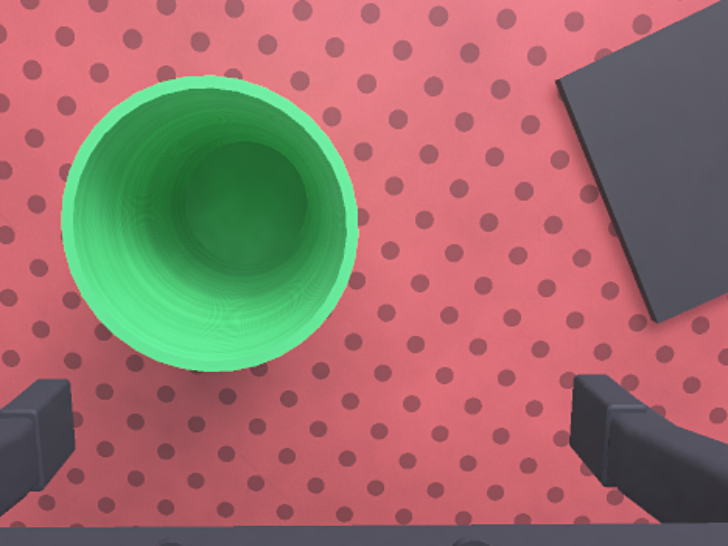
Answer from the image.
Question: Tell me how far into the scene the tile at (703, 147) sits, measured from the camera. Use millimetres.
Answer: 265mm.

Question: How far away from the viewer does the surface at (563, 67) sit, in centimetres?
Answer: 26.2cm.

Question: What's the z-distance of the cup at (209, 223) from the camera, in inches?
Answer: 10.2in.

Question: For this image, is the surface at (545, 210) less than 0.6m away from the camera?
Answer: Yes.

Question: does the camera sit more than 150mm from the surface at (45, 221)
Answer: Yes.

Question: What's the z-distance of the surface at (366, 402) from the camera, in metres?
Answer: 0.280m.

